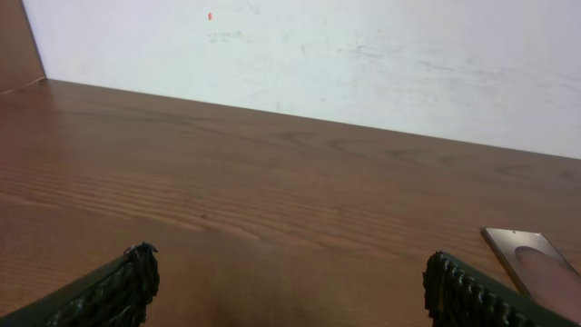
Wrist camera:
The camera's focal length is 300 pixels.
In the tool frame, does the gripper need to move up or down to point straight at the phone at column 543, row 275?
down

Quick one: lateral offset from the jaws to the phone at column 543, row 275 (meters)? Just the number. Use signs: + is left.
-0.276

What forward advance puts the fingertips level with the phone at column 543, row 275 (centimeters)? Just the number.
16.4

